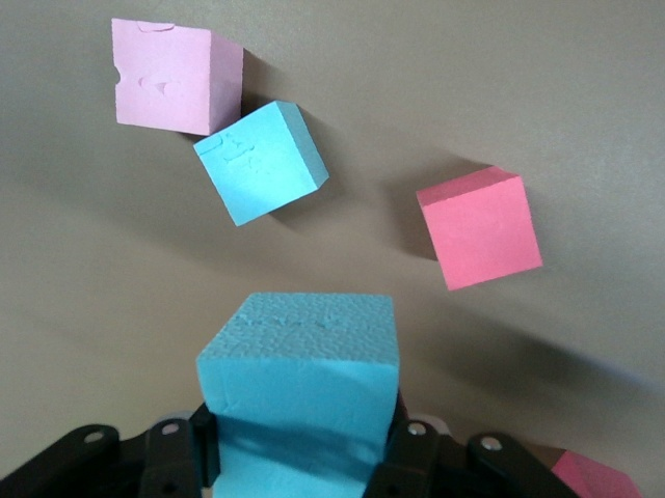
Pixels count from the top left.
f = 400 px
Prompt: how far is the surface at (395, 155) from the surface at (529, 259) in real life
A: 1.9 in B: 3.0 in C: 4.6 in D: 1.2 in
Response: C

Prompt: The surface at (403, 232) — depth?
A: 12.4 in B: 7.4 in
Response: A

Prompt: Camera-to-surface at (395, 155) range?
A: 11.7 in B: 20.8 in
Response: A

